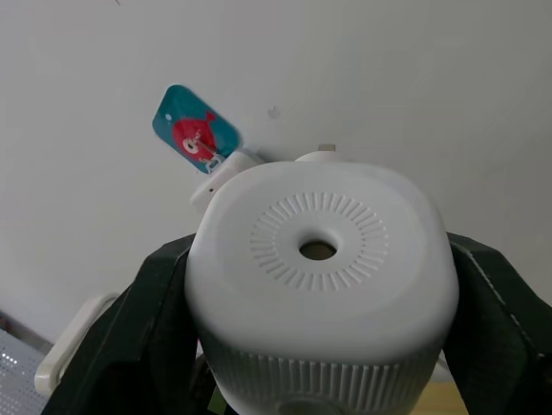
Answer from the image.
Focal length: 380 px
depth of the spot at (177, 261) Answer: 7.9 cm
Does the spot at (87, 173) appear deeper in the image than the white mosquito repellent heater near (318, 282)? Answer yes or no. It may not be in the frame, in which case answer "None". Answer: yes
Would the spot at (15, 74) be more than 30 cm from the camera in this shot? Answer yes or no. Answer: yes
